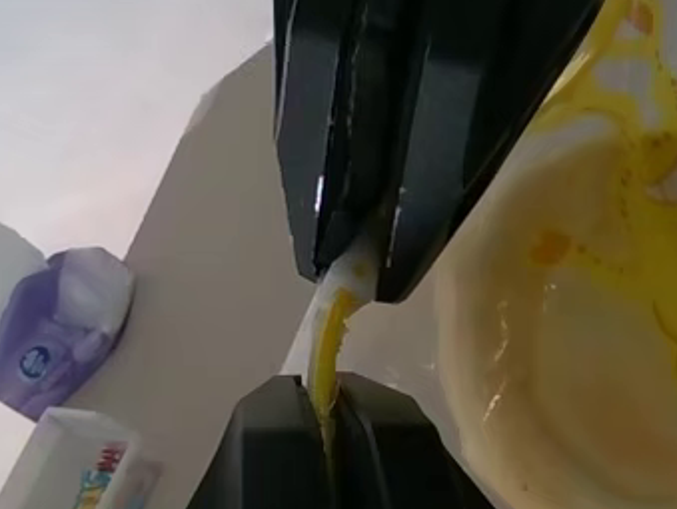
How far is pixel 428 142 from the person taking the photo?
3.13 inches

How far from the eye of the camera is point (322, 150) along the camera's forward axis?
84 mm

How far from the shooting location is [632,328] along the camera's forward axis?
146mm

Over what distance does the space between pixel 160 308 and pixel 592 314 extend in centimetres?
47.5

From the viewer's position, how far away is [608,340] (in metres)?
0.145

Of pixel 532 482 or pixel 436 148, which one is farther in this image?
pixel 532 482

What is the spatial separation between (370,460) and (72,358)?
22.91 inches

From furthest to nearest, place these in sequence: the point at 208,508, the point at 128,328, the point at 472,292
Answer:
the point at 128,328
the point at 472,292
the point at 208,508

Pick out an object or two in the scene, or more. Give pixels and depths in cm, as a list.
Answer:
- orange snack (650, 362): 14.7 cm

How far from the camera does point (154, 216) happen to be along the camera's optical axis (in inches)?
28.72

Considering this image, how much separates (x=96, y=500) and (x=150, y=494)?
1.92 inches

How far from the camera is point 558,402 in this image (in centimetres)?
14.2

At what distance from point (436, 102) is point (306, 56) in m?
0.014

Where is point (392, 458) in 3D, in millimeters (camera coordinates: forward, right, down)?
(70, 5, 18)

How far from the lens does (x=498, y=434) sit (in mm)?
137

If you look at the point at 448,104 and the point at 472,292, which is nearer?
the point at 448,104

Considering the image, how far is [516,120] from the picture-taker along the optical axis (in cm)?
8.1

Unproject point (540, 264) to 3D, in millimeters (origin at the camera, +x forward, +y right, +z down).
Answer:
(141, 34, 2)
